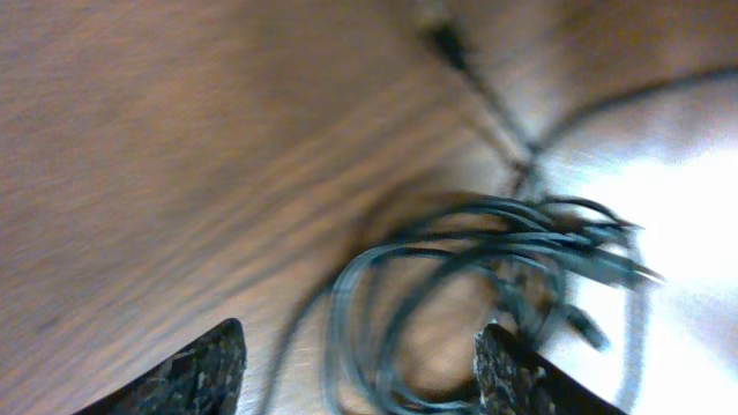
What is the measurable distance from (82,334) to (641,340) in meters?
0.251

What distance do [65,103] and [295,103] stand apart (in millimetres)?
79

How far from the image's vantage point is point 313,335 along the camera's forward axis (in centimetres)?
15.8

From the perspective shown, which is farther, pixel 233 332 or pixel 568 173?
pixel 568 173

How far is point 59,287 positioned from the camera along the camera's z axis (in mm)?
140

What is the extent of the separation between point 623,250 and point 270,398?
173mm

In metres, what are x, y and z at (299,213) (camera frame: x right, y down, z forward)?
(-0.027, 0.002, 0.149)

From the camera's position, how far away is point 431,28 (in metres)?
0.144

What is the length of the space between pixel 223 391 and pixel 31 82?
0.416 feet

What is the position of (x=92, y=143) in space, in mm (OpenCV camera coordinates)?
(-99, -23, 134)

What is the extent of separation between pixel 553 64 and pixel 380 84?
7.3cm

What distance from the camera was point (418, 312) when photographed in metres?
0.164

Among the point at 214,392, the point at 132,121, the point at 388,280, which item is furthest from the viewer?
the point at 388,280

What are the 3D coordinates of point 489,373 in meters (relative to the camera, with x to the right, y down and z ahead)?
(0.029, 0.040, 0.090)

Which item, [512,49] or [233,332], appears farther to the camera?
[512,49]

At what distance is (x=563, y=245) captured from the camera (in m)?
0.169

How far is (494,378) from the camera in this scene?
8.6 centimetres

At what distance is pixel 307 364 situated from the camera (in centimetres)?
16.0

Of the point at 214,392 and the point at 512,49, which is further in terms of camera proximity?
the point at 512,49

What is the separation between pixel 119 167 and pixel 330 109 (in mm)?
80

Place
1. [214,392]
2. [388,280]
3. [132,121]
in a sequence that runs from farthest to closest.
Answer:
[388,280] > [132,121] > [214,392]

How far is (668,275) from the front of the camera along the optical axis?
18.0 centimetres

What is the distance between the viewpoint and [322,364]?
161 millimetres
